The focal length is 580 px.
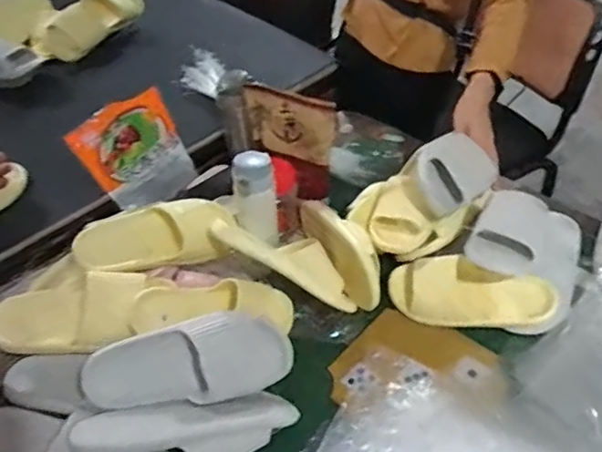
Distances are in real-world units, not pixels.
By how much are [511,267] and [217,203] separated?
1.497 ft

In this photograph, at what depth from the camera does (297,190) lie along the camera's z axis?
1.000m

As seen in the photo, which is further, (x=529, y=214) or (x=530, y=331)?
(x=529, y=214)

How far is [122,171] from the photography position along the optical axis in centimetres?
95.0

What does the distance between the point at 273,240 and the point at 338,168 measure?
271 millimetres

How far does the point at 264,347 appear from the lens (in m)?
0.764

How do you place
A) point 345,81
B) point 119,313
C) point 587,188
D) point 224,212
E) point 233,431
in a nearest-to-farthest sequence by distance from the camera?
1. point 233,431
2. point 119,313
3. point 224,212
4. point 345,81
5. point 587,188

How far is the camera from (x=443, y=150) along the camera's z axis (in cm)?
90.8

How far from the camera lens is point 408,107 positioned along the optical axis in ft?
4.339

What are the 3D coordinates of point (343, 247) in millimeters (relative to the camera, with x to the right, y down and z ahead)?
(67, 34, 914)

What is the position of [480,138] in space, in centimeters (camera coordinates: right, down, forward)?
(29.8, -14.6, 95.8)

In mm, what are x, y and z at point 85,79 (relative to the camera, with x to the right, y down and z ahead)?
(-497, -337, 1328)

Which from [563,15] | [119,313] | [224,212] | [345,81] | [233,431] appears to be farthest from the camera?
[563,15]

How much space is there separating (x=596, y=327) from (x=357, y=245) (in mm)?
366

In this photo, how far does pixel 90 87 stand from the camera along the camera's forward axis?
1350 mm

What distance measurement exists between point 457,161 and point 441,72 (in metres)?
0.392

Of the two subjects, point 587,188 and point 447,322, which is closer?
point 447,322

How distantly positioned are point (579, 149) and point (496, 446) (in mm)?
1671

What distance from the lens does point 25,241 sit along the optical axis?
2.953ft

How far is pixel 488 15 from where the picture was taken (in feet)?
3.280

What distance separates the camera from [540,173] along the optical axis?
1548mm

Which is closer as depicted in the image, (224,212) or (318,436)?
(318,436)

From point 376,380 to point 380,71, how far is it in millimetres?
701
